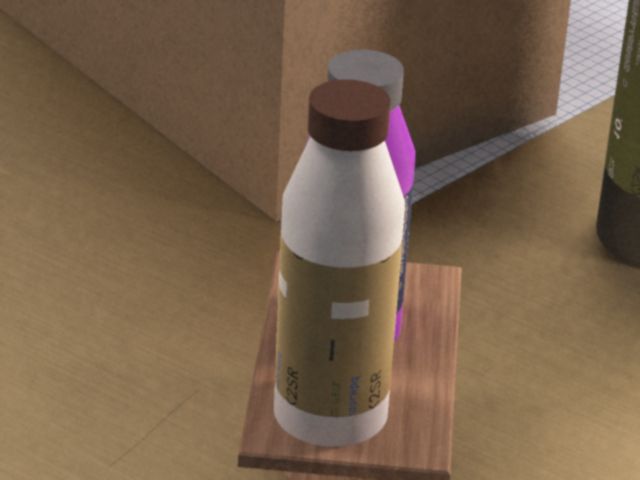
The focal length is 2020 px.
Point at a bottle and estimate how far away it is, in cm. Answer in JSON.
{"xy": [339, 271], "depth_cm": 75.2}
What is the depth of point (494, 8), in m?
1.08
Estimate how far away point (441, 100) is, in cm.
108.6
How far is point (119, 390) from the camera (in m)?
0.93
